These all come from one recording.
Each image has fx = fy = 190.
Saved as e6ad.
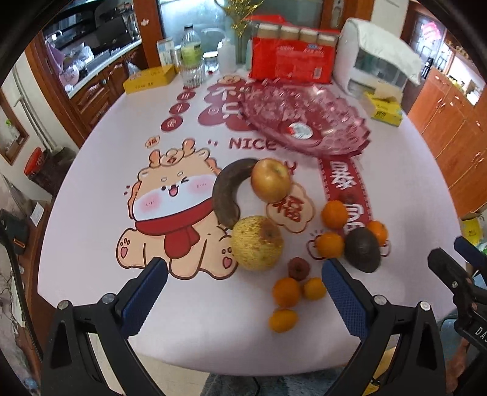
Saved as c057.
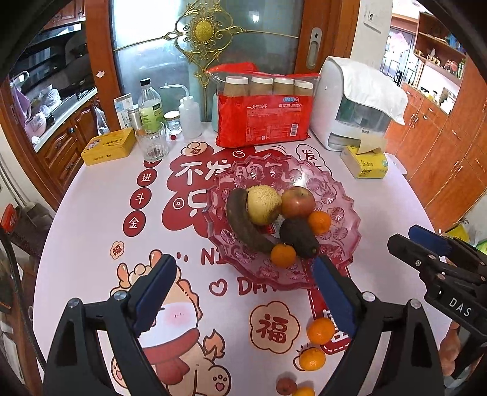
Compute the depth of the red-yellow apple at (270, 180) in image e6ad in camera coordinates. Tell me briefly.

That's 25.3 centimetres.

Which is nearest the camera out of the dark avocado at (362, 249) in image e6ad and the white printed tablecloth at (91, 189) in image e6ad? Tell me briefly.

Should be the dark avocado.

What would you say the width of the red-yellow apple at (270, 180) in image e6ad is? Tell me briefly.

I'd put it at 6.5 centimetres.

